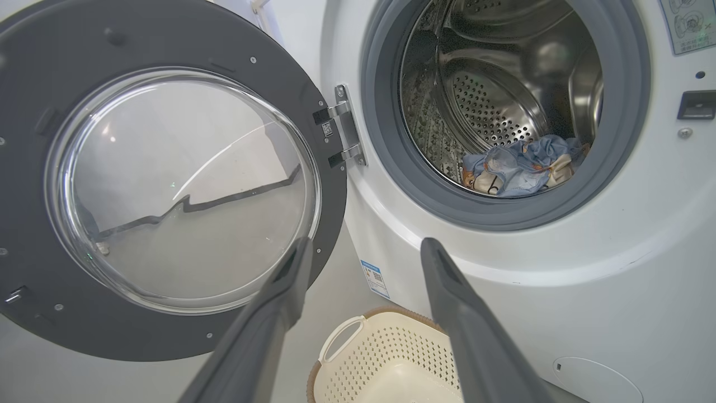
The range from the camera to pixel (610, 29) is 191 mm.
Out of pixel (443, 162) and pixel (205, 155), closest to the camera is pixel (205, 155).
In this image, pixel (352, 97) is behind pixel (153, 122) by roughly 126 mm.
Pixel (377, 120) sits 406 mm from the camera.
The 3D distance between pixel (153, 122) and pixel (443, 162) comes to 429 mm.
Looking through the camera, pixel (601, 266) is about 278 mm away.
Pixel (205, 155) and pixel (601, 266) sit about 464 mm from each other.
